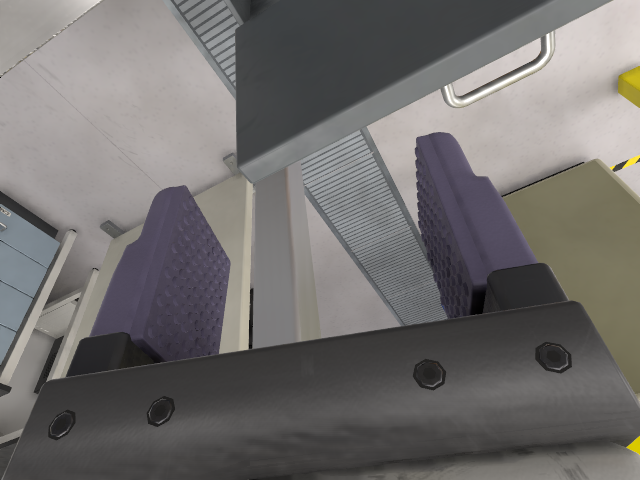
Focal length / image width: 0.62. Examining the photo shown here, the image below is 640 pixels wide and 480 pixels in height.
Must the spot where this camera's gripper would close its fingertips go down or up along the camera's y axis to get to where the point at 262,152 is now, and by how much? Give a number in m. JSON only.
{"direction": "up", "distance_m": 0.062}

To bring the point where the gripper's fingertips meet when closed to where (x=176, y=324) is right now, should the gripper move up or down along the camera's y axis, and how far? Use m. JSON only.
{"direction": "down", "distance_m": 0.032}

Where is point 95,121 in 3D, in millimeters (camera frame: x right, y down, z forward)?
(-977, -516, 1758)

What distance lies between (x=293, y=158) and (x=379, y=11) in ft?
0.533

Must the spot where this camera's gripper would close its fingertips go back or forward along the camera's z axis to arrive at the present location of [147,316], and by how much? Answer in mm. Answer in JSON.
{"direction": "back", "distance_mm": 42}

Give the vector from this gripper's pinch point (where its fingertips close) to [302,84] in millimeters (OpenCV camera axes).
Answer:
(-13, -129, 231)

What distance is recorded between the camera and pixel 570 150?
213.0cm

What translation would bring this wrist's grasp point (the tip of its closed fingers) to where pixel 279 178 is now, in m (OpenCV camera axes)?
(-0.068, -0.097, 0.576)

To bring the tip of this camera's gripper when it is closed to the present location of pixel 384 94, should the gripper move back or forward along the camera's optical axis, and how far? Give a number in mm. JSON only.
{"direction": "forward", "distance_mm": 175}

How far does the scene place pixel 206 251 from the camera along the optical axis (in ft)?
0.413

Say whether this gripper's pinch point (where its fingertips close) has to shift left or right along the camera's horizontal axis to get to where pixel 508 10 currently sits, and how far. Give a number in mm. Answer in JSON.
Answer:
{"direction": "right", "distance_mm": 136}

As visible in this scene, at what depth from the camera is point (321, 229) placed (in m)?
2.356

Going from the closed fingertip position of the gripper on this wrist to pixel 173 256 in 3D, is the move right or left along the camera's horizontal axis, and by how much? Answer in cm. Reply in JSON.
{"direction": "left", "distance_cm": 3.5}

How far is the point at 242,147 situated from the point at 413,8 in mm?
188

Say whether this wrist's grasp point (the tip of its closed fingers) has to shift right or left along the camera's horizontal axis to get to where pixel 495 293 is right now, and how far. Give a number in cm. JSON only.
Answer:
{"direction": "right", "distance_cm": 3.5}

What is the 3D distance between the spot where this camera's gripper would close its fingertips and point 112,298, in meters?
0.063

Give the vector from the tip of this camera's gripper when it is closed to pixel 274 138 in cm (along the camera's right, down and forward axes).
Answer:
(-3.5, -7.4, 20.5)

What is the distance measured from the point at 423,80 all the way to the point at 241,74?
0.216 metres

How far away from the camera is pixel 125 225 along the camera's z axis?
2187mm

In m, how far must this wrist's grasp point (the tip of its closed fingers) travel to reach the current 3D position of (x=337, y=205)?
2.115
